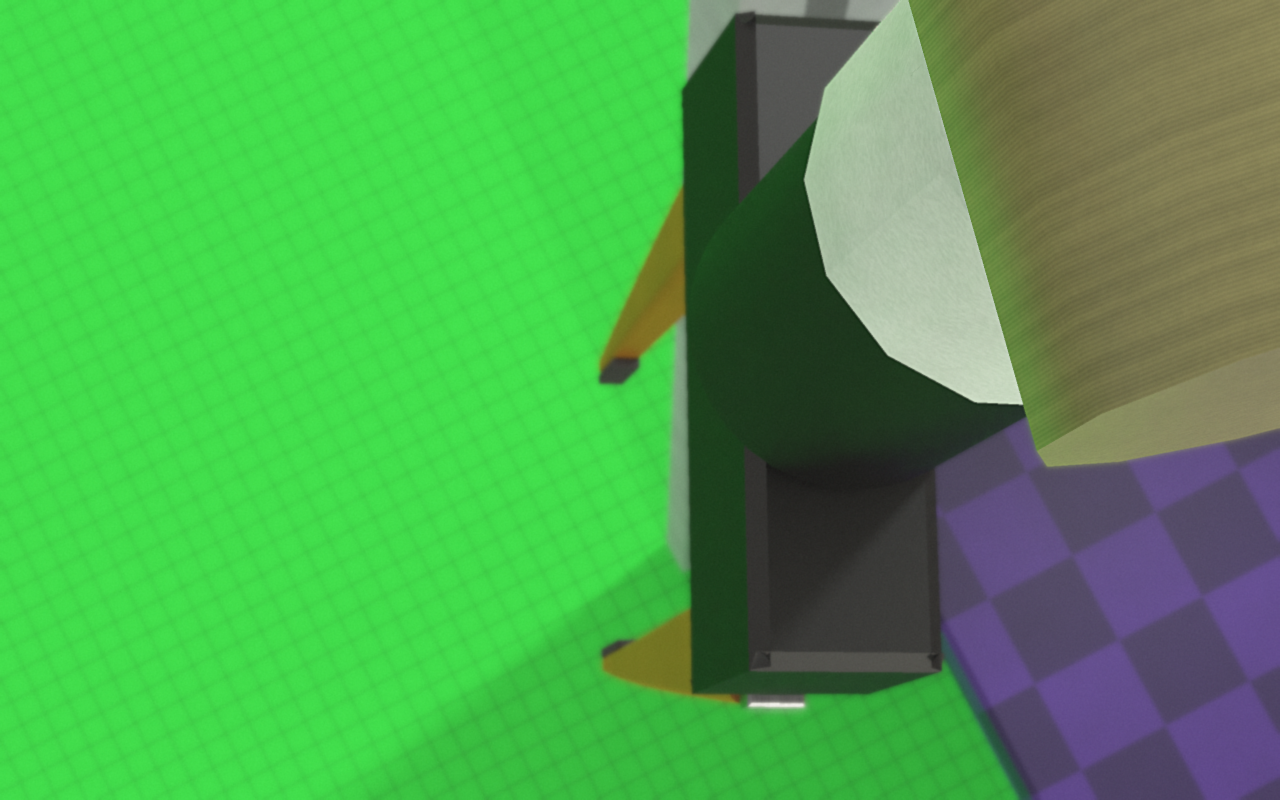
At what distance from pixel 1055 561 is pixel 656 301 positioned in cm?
29.2

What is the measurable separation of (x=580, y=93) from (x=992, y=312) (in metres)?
1.31

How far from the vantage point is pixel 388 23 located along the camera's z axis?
5.171 feet

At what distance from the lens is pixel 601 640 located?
1.51m

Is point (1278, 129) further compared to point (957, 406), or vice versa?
point (957, 406)

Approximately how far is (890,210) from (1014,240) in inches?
1.94

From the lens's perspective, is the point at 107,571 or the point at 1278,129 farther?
the point at 107,571

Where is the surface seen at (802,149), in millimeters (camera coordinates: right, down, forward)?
(20, -30, 319)

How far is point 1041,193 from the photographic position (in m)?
0.22

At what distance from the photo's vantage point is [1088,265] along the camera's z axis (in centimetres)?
21.8

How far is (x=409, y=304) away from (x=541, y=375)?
88 mm

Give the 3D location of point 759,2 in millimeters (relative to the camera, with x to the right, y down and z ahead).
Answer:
(24, -79, 528)

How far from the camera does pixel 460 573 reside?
1.52 meters

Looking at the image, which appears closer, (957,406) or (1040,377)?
(1040,377)

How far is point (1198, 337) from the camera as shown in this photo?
210 mm

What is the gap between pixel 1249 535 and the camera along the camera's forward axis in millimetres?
745

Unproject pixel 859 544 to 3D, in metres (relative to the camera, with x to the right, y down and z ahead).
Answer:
(0.031, 0.020, 0.371)

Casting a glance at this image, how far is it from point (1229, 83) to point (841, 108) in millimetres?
87

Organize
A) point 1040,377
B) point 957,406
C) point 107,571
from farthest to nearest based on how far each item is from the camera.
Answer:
1. point 107,571
2. point 957,406
3. point 1040,377

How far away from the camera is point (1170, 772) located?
2.406ft

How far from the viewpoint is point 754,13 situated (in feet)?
1.26

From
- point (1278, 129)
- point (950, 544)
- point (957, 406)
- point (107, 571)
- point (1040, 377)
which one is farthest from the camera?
point (107, 571)
